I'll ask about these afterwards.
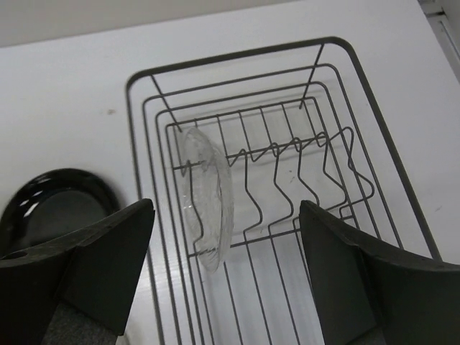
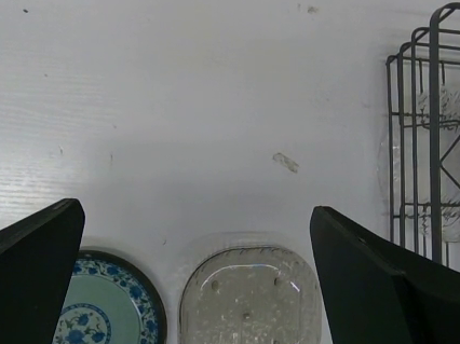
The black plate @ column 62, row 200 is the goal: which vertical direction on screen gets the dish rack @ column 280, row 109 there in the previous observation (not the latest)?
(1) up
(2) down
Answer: (2)
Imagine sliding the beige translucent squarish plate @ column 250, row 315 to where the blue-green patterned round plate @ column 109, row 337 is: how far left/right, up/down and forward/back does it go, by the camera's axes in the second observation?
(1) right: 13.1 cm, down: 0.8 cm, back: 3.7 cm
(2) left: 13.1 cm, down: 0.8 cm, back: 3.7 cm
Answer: (2)
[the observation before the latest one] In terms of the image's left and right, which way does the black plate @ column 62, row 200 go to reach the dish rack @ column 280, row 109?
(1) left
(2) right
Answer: (2)
